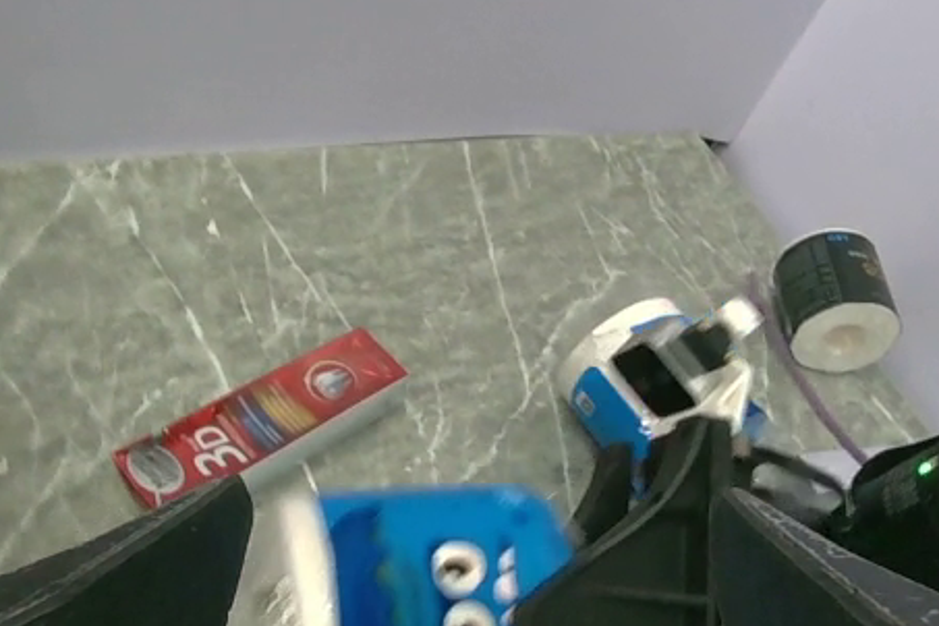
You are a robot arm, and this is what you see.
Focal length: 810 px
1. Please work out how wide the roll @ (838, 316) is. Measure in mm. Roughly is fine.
98 millimetres
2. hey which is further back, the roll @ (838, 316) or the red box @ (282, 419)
the roll
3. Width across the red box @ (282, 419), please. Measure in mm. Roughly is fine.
61 millimetres
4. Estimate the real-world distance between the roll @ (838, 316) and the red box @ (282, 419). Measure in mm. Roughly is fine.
501 millimetres
